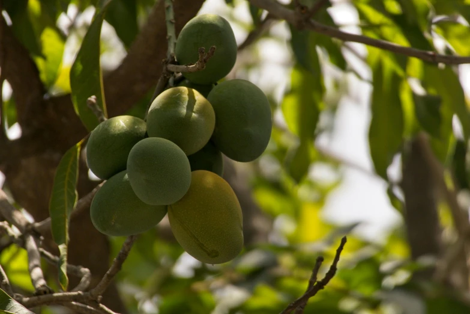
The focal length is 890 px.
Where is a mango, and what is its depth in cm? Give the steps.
Location: (207, 219)
Edge pixels: (198, 170), (216, 263)
Apparent size = √((216 - 198)² + (263 - 170)²) = 95 px
Real size ≈ 9.7 cm
Depth = focal length · real size / apparent size = 890 · 9.7 / 95 = 90.9 cm
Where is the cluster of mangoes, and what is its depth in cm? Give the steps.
Location: (183, 151)
Edge pixels: (147, 229), (232, 30)
Apparent size = √((232 - 147)² + (229 - 30)²) = 216 px
Real size ≈ 22.3 cm
Depth = focal length · real size / apparent size = 890 · 22.3 / 216 = 91.9 cm
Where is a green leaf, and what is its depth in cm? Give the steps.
Location: (63, 204)
Edge pixels: (62, 289), (71, 148)
Apparent size = √((71 - 62)² + (289 - 148)²) = 141 px
Real size ≈ 16.2 cm
Depth = focal length · real size / apparent size = 890 · 16.2 / 141 = 102.3 cm
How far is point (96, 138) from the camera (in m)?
0.932
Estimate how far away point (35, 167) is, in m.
1.423
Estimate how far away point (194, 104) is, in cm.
92.1
